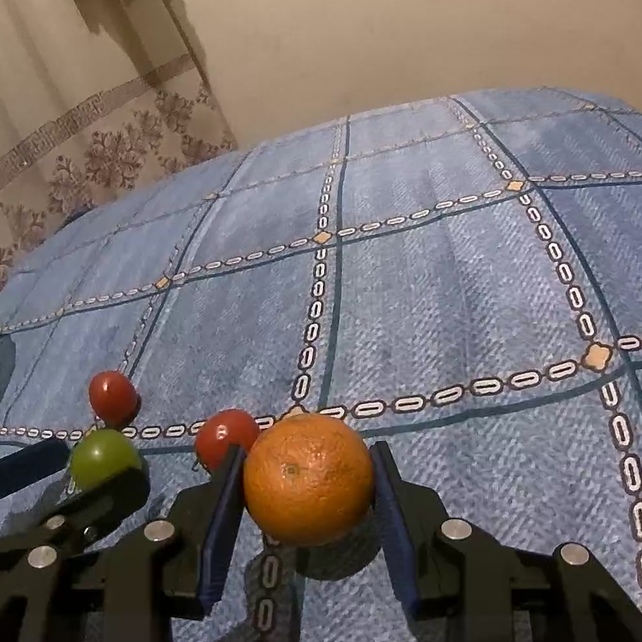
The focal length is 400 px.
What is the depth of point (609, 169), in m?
0.191
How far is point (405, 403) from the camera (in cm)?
15.4
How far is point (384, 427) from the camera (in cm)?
15.0
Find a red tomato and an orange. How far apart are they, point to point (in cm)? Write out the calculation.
Red tomato: at (113, 395), depth ≈ 19.2 cm
Orange: at (309, 469), depth ≈ 10.1 cm
Gap across the image ≈ 10.2 cm
Depth gap = 19.2 - 10.1 = 9.1 cm
Distance = √(gap across the image² + depth gap²) = √(10.2² + 9.1²) = 13.7 cm
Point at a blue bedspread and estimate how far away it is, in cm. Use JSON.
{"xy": [578, 337], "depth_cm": 13.6}
